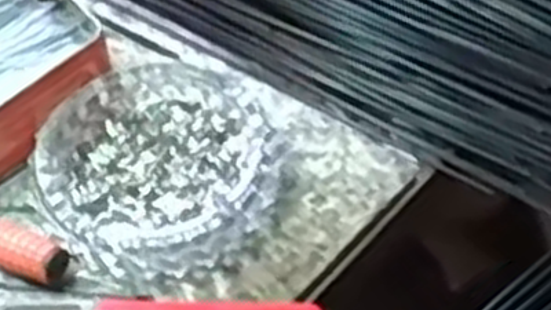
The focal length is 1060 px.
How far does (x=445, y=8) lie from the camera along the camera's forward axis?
2.047 feet

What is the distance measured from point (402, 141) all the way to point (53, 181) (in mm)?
191

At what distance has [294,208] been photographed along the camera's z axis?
55.4cm

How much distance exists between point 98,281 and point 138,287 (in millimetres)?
22

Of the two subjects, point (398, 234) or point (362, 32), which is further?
point (398, 234)

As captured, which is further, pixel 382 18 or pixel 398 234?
pixel 398 234

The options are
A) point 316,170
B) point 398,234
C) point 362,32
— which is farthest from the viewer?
point 398,234

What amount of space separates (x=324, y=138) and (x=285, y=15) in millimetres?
96

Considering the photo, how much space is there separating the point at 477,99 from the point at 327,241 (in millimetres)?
127

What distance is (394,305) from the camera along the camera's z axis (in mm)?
1268

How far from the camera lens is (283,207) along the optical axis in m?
0.55

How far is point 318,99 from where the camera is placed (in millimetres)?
609

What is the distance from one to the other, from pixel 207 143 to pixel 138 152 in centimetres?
3.7

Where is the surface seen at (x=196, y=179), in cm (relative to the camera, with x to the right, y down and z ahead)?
(-4.1, 1.3, 55.2)

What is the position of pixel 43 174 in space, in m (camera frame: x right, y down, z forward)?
(-0.120, 0.010, 0.542)

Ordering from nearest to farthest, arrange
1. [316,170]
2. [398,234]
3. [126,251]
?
[126,251] < [316,170] < [398,234]

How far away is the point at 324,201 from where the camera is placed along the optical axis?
0.56 meters

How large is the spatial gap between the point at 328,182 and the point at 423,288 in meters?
0.72

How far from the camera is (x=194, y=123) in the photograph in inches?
22.52

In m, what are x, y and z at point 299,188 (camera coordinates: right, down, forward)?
(0.013, 0.018, 0.562)

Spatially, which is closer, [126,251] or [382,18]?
[126,251]

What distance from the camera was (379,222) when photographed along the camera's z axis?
54.6cm

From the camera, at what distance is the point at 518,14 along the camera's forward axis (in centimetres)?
61.2
